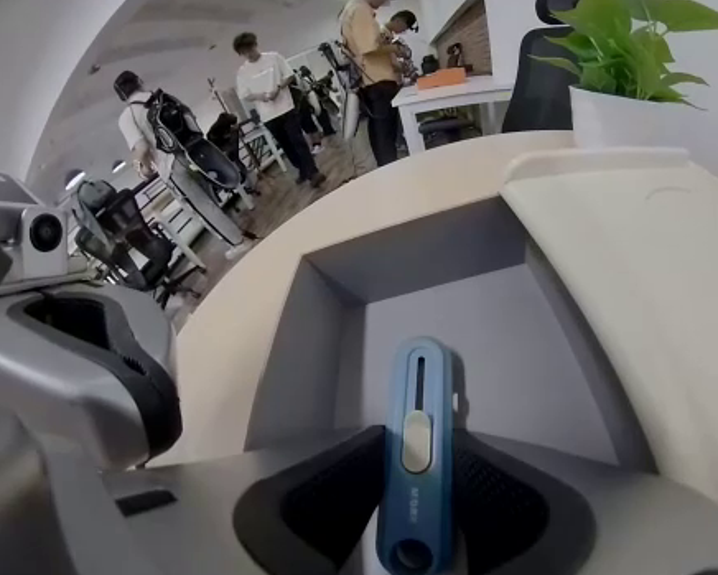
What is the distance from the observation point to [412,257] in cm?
14.8

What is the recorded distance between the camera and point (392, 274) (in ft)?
0.52

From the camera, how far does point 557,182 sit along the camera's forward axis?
9.3 centimetres

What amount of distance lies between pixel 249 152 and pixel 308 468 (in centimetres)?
473.7

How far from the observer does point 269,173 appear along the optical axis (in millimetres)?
4291

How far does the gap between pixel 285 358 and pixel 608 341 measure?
5.12 inches

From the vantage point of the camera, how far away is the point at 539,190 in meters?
0.09

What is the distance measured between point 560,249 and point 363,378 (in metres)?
0.12

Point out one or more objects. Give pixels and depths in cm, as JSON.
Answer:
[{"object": "open grey box", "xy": [419, 251], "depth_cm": 14.3}]

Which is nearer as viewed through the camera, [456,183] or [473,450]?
[473,450]

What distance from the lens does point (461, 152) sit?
360mm

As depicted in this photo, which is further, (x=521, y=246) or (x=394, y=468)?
(x=521, y=246)

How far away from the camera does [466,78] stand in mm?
1212

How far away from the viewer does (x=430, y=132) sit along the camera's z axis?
1.10 m

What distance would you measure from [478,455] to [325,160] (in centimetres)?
422.7

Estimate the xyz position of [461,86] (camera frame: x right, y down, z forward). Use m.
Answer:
(0.476, -1.067, 1.018)

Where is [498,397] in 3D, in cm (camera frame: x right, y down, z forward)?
(6.7, 5.5, 10.2)

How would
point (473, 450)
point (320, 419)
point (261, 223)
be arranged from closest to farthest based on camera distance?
point (473, 450) < point (320, 419) < point (261, 223)
